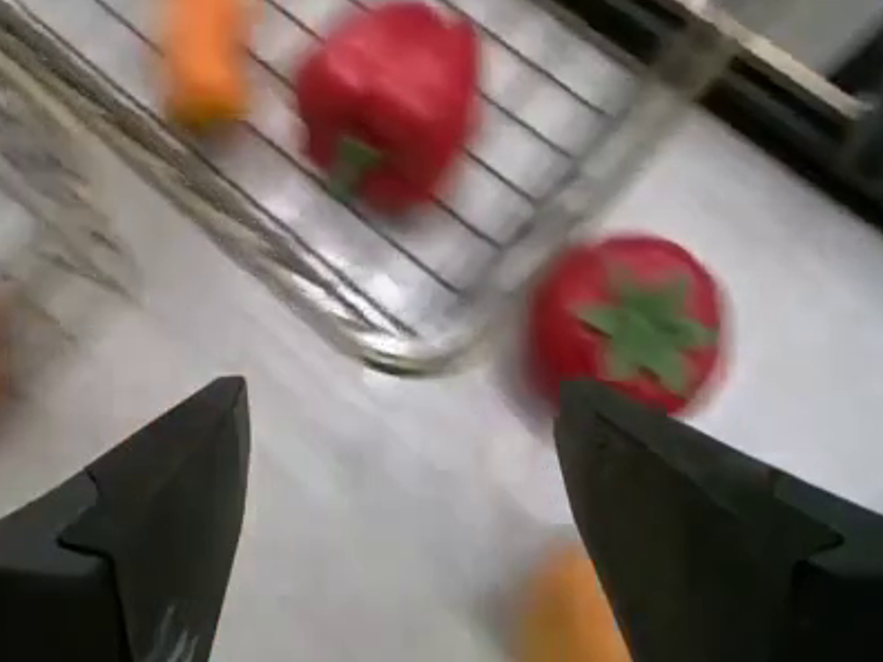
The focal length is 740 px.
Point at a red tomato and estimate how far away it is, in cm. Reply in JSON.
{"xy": [629, 319], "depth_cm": 23.7}
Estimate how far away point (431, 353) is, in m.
0.294
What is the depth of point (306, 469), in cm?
28.4
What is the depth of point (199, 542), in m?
0.081
